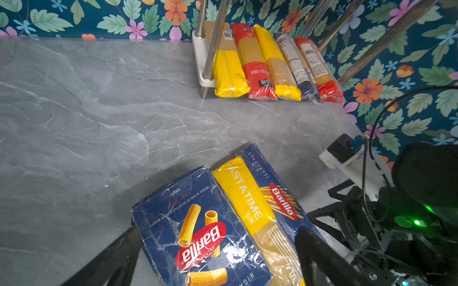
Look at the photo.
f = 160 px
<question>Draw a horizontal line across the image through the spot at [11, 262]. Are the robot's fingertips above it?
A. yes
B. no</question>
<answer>A.</answer>
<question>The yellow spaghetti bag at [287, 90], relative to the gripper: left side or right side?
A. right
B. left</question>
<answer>A.</answer>
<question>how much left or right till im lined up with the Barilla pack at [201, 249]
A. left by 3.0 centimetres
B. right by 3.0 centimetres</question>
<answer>A.</answer>
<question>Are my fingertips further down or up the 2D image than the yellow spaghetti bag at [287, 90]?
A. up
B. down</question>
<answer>B.</answer>
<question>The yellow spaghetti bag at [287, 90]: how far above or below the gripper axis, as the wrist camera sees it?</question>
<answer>up by 1.3 centimetres</answer>
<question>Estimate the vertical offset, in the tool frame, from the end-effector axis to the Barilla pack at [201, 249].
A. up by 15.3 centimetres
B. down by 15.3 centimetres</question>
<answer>B.</answer>
